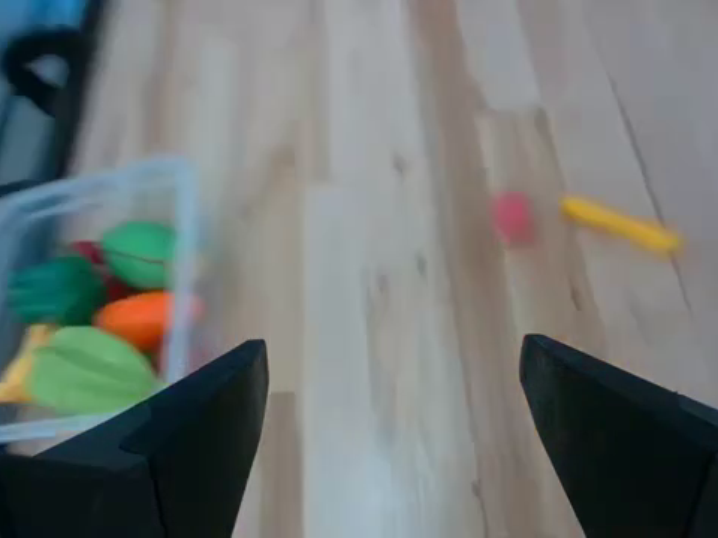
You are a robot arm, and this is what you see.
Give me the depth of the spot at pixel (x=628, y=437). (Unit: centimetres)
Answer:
7.1 centimetres.
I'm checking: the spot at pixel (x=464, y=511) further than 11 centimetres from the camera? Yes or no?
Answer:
Yes.
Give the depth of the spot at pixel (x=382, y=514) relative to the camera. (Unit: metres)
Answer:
0.260 metres.
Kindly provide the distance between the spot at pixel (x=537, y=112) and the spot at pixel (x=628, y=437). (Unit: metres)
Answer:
0.306 metres.
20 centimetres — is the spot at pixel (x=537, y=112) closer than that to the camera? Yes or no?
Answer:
No.
